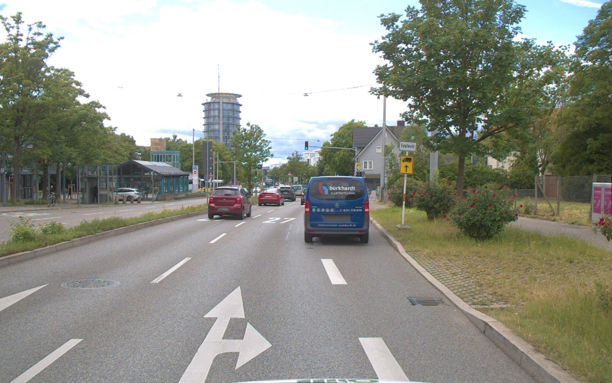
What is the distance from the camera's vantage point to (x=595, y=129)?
42351 millimetres

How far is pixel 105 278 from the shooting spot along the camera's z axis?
27.9 feet

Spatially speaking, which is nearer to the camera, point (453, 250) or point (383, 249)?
point (453, 250)

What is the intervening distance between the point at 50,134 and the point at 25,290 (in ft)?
136

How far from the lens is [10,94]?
45.5m

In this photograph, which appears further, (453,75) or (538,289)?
(453,75)

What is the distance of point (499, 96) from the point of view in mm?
16046

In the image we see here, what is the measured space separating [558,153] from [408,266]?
4000 centimetres

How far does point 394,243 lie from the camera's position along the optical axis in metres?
14.4

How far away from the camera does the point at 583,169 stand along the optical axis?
4115cm

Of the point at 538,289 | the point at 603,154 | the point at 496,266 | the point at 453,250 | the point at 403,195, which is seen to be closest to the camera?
the point at 538,289

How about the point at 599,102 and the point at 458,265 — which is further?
the point at 599,102

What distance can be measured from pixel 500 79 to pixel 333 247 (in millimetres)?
6623

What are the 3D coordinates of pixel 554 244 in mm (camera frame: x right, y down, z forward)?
(5913, 1302, 12495)

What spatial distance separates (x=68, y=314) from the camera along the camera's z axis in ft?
20.2

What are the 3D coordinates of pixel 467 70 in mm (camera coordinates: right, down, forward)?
(5171, -3728, 17035)

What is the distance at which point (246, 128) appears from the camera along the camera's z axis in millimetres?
50323

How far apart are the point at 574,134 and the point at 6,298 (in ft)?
150

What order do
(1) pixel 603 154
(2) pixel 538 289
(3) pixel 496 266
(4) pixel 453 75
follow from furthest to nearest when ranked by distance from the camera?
(1) pixel 603 154, (4) pixel 453 75, (3) pixel 496 266, (2) pixel 538 289

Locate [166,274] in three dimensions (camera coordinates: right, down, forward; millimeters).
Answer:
(-2517, 1440, 8991)

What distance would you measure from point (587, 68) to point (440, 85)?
33079 millimetres

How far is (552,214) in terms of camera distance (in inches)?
886

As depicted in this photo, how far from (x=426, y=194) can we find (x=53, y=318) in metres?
17.0
